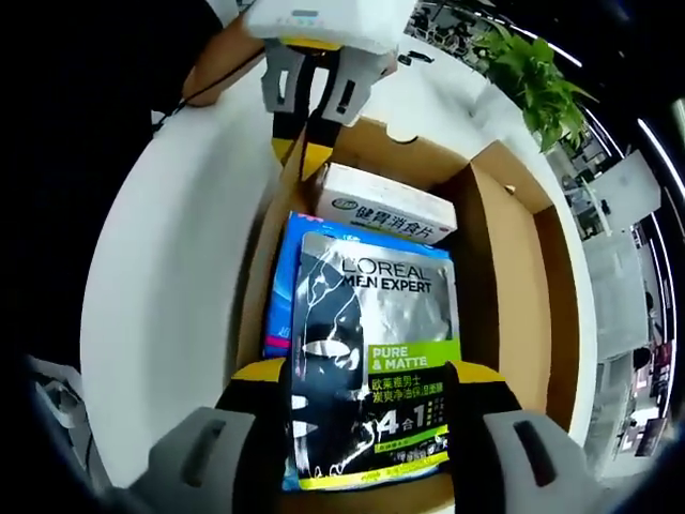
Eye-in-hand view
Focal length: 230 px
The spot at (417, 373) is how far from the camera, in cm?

13.0

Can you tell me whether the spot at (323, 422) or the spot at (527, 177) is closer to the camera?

spot at (323, 422)

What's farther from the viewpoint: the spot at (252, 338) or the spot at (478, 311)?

spot at (478, 311)

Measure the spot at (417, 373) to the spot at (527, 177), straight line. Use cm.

23.7

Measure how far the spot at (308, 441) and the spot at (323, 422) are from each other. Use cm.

1.6

